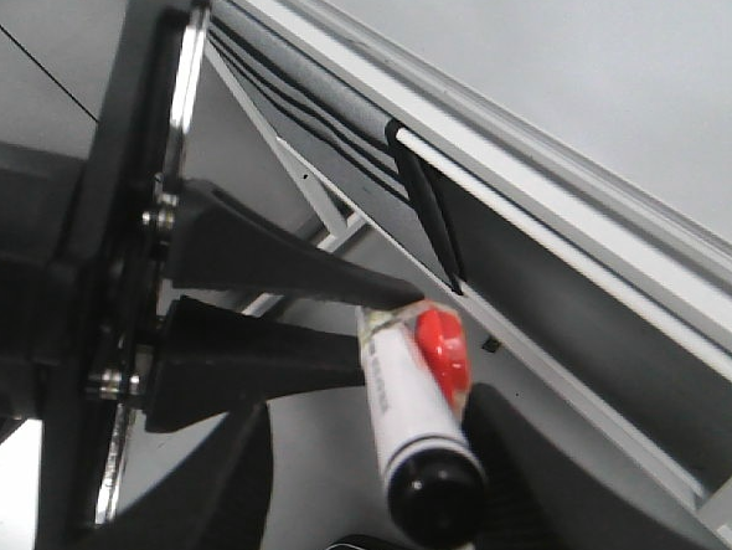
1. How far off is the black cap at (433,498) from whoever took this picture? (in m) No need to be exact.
~0.09 meters.
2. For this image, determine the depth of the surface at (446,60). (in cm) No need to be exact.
~30 centimeters.
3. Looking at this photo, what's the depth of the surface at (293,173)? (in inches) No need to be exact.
~40 inches.
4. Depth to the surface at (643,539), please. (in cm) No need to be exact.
~7 centimeters.
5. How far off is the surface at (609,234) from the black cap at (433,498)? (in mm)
~238 millimeters.
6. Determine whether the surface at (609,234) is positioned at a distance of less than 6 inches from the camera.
No.
